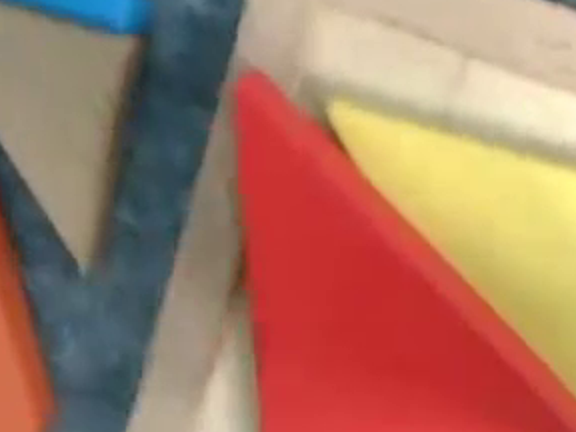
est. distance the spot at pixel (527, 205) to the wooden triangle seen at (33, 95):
71 mm
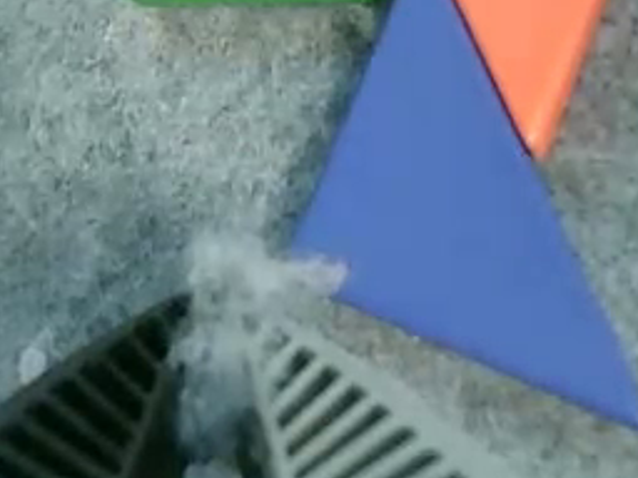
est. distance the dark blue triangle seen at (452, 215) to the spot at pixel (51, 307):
62 mm
